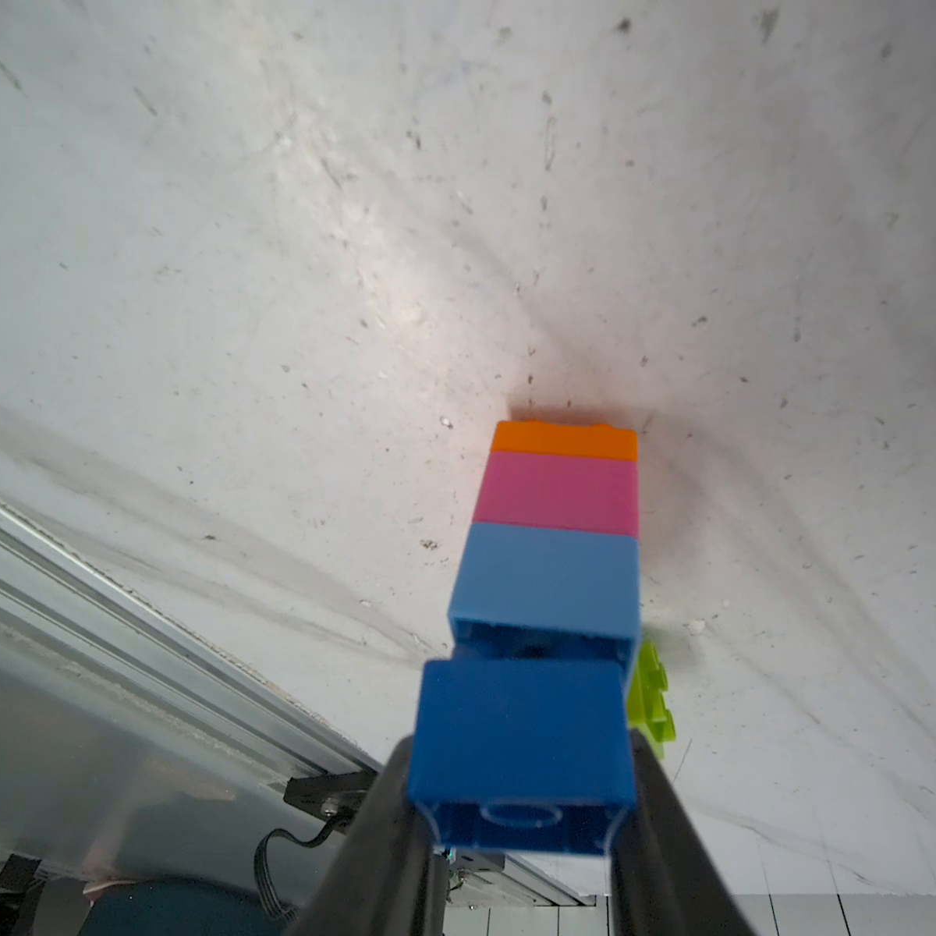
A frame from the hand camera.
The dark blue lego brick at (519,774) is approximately 3.0 cm in width.
